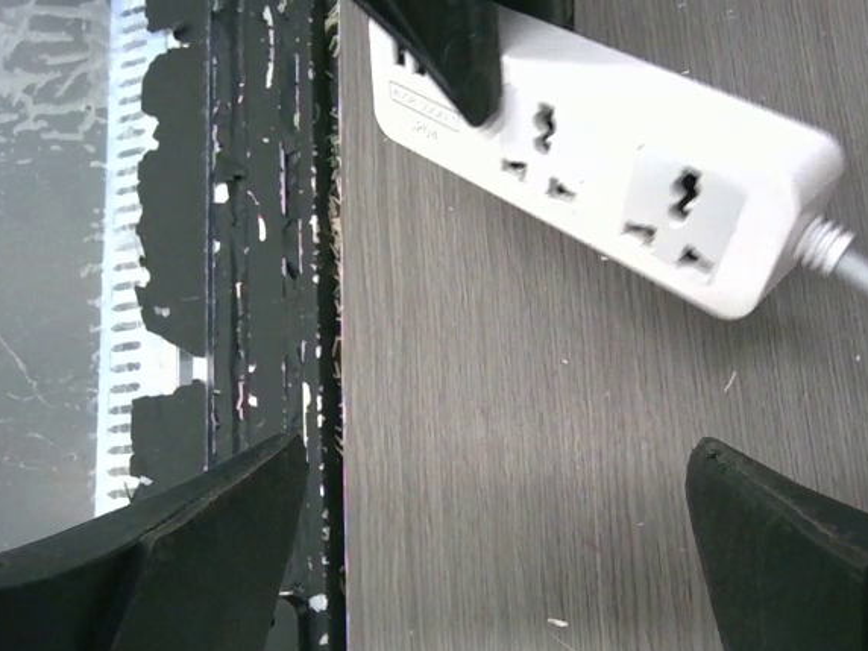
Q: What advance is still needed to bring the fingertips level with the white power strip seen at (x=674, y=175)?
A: Around 7.7 cm
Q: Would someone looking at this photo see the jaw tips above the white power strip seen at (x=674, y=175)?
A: No
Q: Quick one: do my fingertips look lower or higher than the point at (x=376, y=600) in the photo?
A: Higher
